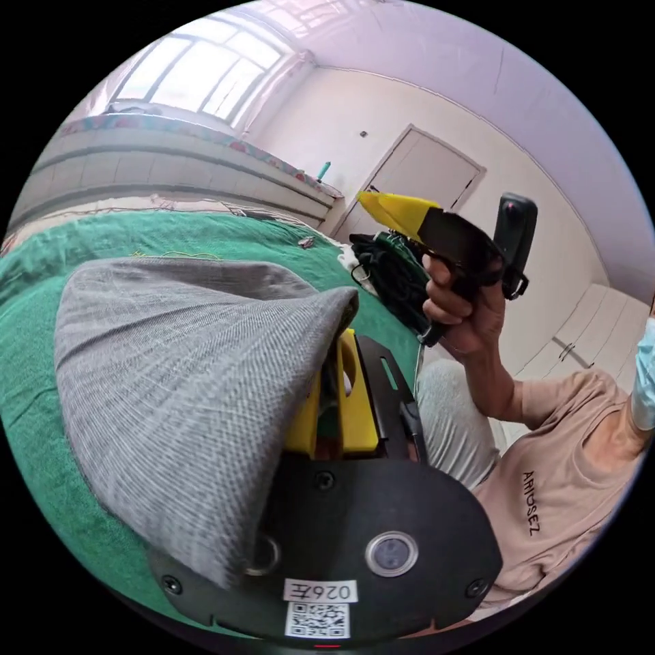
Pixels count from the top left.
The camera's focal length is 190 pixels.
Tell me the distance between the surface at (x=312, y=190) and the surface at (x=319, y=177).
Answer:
2 feet.
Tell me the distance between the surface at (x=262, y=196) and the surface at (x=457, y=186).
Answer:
7 feet.
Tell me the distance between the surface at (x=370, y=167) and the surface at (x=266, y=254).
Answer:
8 feet.
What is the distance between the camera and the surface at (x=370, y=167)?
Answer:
6 feet.
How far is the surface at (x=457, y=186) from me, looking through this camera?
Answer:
5 feet.
